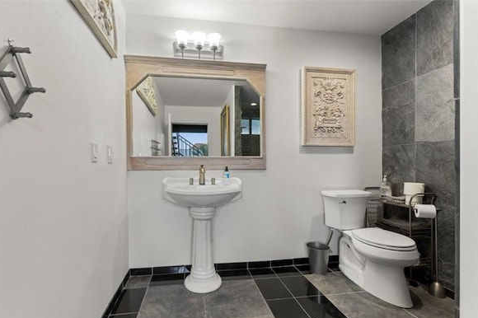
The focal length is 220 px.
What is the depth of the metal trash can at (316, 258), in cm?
208.6
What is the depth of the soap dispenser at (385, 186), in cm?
220.1
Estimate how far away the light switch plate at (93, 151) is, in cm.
130.2
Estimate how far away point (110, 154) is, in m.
1.561
